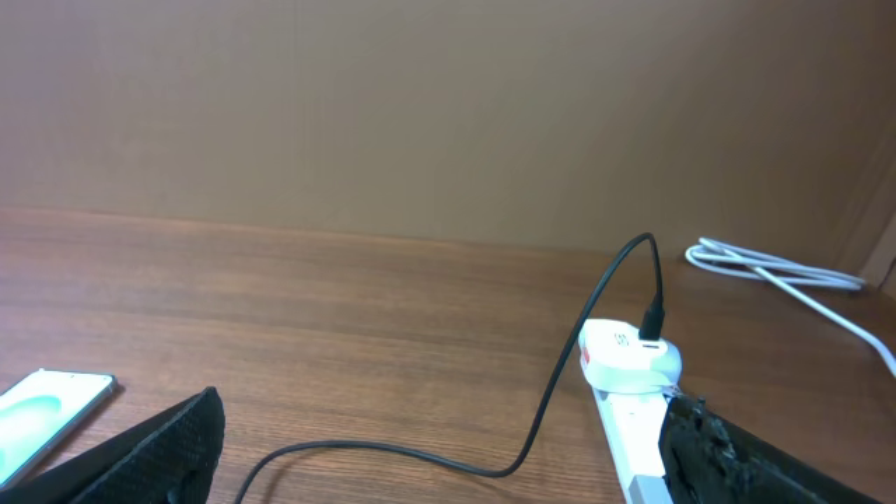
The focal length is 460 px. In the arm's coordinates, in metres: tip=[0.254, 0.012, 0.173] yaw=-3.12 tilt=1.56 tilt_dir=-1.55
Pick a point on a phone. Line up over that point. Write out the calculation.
Phone: at (51, 399)
Spot straight below the gripper: below the picture
Gap right in the picture: about -0.272 m
Gap up in the picture: about 0.177 m
Picture right, in the arm's axes = (cos(yaw), sin(yaw)) = (cos(-3.12), sin(-3.12)) = (-1.000, -0.022)
Picture up, in the arm's axes = (-sin(yaw), cos(yaw)) = (0.022, -1.000)
Move = gap right * picture right + gap up * picture up = -0.272 * (-1.000, -0.022) + 0.177 * (0.022, -1.000) = (0.276, -0.171) m
New position = tip + move = (0.254, 0.012) + (0.276, -0.171) = (0.530, -0.159) m
Distance to move = sqrt(0.276^2 + (-0.171)^2) = 0.325 m
Lined up to begin with (within 0.02 m)? 0.325 >= 0.02, so no
